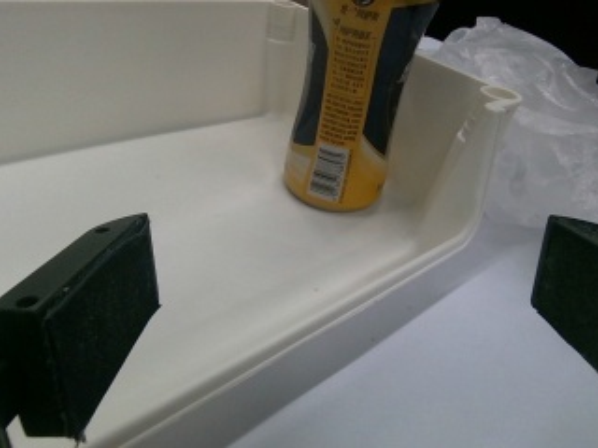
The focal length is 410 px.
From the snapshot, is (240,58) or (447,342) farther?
(240,58)

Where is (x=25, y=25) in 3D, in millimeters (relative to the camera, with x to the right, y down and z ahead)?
(-141, -102, 208)

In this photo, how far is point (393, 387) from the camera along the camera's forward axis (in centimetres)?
15.6

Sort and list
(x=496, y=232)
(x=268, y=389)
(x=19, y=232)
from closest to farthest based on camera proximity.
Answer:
(x=268, y=389) < (x=19, y=232) < (x=496, y=232)

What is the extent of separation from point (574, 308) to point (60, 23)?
0.854 ft

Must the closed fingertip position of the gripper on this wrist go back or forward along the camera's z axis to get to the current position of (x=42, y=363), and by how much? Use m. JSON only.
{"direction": "back", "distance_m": 0.052}

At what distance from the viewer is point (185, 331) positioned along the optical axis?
0.536 ft

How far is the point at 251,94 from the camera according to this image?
309 millimetres

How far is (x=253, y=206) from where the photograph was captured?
0.754 feet

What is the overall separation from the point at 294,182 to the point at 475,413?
14.6 centimetres

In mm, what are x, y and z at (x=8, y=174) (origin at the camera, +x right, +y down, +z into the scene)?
(-160, -27, 223)

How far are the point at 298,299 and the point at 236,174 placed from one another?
0.336 ft

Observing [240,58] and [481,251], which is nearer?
[481,251]

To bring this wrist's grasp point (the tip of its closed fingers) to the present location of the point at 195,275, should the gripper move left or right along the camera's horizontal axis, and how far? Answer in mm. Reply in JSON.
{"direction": "left", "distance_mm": 58}

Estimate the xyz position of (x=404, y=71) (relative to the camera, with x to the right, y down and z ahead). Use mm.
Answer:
(53, -77, 204)

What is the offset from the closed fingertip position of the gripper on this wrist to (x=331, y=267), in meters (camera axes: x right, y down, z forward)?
(0.005, 0.014, 0.087)

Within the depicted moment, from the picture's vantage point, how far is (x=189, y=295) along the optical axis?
177 mm

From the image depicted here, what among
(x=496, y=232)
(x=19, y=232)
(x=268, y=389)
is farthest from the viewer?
(x=496, y=232)

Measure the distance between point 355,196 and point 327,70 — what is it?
70 millimetres

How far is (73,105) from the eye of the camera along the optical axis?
9.39 inches

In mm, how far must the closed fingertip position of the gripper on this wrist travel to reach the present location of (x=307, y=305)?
74

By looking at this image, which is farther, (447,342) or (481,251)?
(481,251)

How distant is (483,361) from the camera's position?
0.169 meters

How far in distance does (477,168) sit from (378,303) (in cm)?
7.5

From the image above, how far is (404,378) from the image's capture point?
0.159 m

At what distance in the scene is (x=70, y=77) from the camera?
0.231 meters

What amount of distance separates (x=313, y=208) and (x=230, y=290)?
7.6 centimetres
